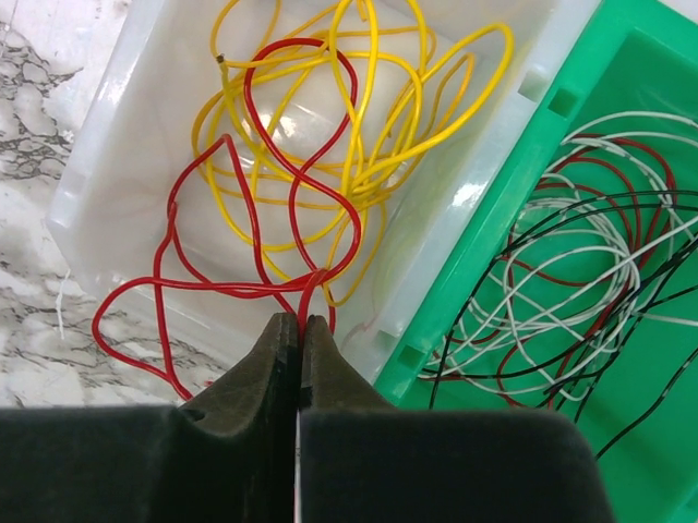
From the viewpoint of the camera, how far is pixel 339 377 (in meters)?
0.09

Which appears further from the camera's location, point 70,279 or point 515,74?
point 70,279

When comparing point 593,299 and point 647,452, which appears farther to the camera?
point 593,299

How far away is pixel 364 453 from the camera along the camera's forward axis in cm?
3.2

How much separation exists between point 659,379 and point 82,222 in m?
0.22

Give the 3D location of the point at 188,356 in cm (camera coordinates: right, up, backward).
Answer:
(-8.3, -4.9, -24.0)

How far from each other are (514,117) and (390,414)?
13.0cm

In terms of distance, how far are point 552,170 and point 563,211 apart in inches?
0.78

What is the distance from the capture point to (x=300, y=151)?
0.21 metres

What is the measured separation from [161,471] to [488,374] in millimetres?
218

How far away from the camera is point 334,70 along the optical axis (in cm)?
19.8

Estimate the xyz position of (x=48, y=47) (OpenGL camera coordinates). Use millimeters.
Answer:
(-139, 99, -209)

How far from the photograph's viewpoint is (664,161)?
0.21 m

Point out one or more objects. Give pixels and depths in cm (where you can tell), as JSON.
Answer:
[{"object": "red wire", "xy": [226, 289]}, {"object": "yellow wires", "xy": [378, 97]}, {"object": "white bin", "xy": [116, 142], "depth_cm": 14.4}]

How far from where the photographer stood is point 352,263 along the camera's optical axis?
0.730ft

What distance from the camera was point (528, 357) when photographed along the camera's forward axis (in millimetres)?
212

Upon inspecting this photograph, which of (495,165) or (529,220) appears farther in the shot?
(529,220)

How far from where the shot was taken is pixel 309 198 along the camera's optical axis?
218 millimetres
